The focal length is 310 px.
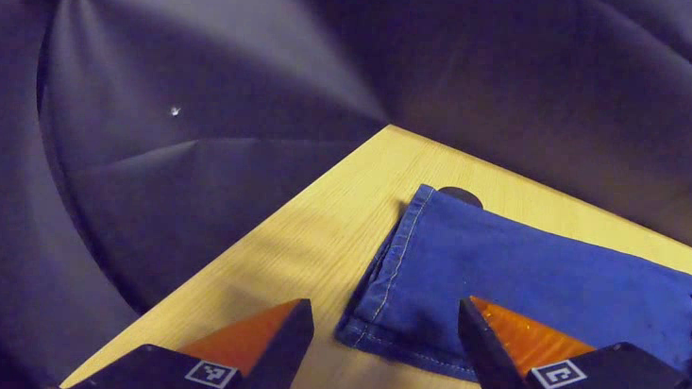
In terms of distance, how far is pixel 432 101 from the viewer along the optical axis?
348mm

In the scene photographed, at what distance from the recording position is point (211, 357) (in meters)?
0.088

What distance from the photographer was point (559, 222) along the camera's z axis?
308mm

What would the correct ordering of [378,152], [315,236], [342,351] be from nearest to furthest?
[342,351] < [315,236] < [378,152]

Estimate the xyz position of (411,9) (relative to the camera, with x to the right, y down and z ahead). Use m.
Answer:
(0.063, -0.222, 0.259)

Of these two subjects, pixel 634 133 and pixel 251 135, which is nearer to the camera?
pixel 634 133

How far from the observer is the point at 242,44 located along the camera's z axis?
316 mm

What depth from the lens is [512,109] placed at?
0.298m

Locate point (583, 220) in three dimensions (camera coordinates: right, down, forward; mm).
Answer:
(316, 49, 314)

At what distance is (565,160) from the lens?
0.309m

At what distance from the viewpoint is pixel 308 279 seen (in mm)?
238

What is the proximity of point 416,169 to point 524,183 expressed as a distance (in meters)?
0.160

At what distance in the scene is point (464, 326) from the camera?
0.131 meters

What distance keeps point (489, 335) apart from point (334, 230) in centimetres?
19.1

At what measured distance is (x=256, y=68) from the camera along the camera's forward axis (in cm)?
33.8

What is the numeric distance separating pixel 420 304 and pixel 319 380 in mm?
98

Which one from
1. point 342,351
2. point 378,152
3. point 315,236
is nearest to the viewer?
point 342,351

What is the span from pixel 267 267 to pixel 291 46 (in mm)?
286

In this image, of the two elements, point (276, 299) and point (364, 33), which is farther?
point (364, 33)

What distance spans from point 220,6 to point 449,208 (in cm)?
37.9

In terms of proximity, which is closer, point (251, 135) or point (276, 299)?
point (276, 299)

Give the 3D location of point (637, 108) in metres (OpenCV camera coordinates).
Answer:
(0.314, -0.099, 0.199)

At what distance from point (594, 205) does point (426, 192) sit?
0.922ft
